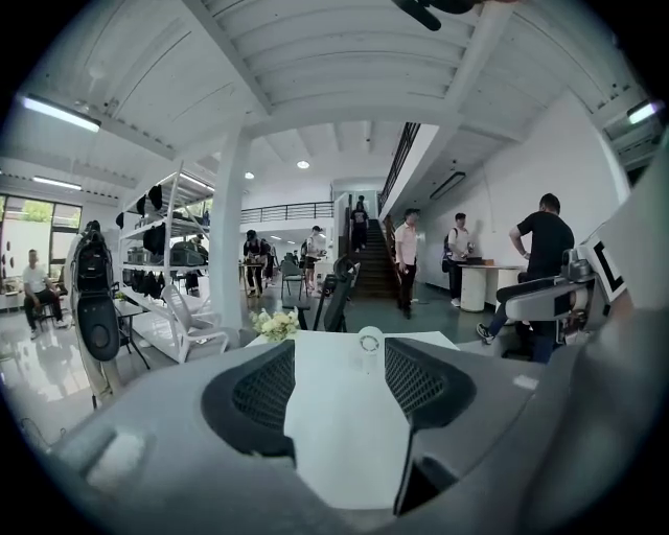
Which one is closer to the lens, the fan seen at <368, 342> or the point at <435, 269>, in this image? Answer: the fan seen at <368, 342>
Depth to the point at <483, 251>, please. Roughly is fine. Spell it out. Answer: two hundred twenty-six centimetres
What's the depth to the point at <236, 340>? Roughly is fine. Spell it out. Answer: one hundred twelve centimetres
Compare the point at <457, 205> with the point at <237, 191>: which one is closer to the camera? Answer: the point at <237, 191>
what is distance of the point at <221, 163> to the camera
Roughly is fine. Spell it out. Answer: one hundred thirty-four centimetres
